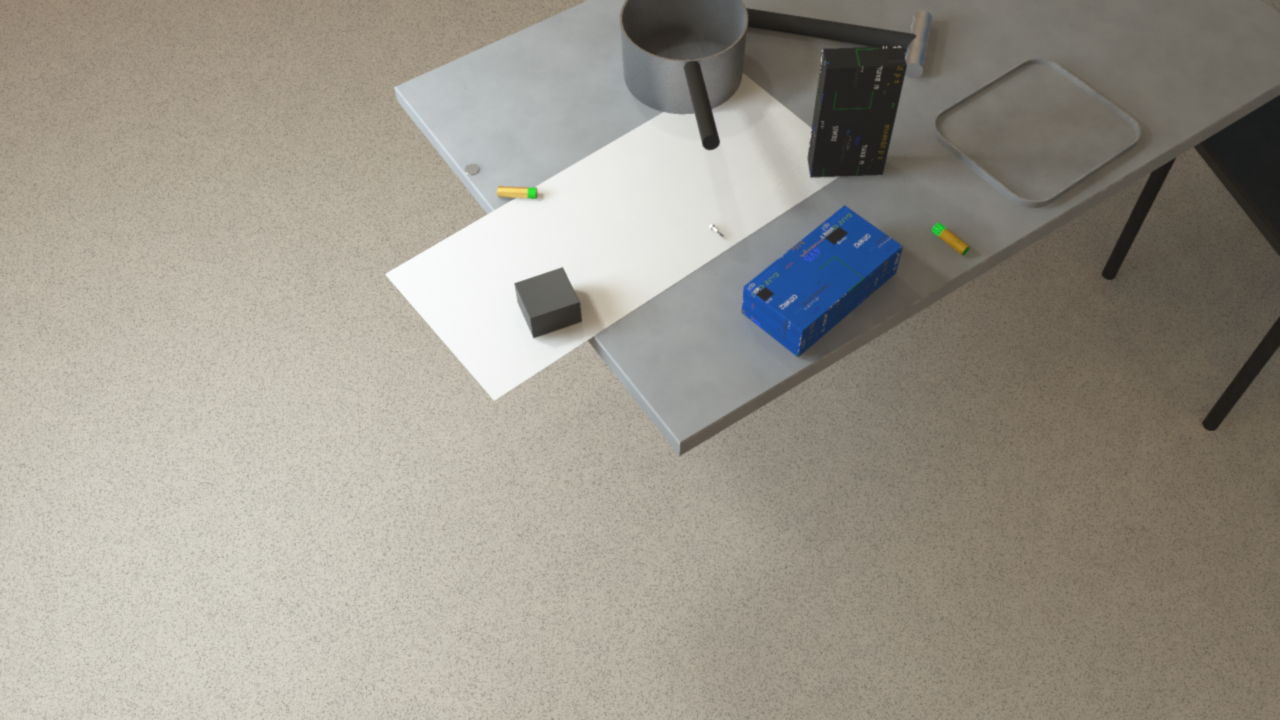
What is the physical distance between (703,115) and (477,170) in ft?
1.03

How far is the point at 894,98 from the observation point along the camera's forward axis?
1410mm

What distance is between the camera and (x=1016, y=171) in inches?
59.75

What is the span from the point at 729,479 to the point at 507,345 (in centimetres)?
90.1

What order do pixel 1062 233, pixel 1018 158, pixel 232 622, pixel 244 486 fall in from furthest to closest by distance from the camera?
pixel 1062 233
pixel 244 486
pixel 232 622
pixel 1018 158

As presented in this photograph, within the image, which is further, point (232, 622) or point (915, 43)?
point (232, 622)

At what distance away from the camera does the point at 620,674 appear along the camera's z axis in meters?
1.99

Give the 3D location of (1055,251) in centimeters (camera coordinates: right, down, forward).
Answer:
(87.4, -22.8, 247.8)

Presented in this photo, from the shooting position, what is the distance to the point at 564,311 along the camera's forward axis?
1368mm

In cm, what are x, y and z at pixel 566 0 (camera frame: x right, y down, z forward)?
(-18.5, -90.2, 295.6)

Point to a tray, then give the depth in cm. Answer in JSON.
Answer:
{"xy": [1035, 132], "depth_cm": 155.6}

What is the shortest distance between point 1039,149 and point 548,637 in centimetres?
112.3

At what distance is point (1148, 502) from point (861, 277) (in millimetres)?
1091

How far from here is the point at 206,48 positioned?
2.88 meters

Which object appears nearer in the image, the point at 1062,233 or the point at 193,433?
the point at 193,433

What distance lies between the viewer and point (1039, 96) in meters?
1.59

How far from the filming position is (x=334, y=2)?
296.8cm

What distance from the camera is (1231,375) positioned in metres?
2.30
